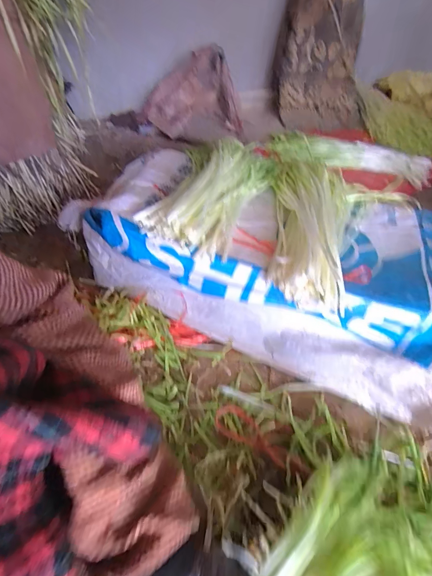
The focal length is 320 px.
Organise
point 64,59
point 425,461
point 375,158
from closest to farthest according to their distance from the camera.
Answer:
point 425,461, point 64,59, point 375,158

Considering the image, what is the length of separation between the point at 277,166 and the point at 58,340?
712 millimetres

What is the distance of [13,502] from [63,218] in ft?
2.169

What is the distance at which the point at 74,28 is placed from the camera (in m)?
0.812

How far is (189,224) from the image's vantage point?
1.799ft

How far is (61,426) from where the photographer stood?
15.0 cm

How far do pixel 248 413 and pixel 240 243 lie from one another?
0.307 meters

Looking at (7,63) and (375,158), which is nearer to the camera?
(7,63)

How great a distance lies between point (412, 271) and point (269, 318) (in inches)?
10.51

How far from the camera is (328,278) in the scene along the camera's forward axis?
19.40 inches

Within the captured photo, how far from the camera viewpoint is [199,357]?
0.634m

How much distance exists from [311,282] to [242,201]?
25.6 centimetres

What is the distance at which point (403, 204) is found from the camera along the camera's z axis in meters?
0.752

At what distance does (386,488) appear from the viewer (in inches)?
20.14

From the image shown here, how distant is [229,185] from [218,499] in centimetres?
52.3

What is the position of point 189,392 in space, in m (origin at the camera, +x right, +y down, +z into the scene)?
(-0.049, 0.190, 0.594)

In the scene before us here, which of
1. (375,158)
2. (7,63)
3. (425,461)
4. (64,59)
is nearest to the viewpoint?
(425,461)

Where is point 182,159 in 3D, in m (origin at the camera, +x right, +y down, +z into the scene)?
(-0.083, -0.322, 0.794)

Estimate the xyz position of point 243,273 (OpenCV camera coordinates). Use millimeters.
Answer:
(48, -26, 569)

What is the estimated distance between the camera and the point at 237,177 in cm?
65.8

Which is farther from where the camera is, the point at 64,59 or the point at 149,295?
the point at 64,59

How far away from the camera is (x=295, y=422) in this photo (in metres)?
0.563
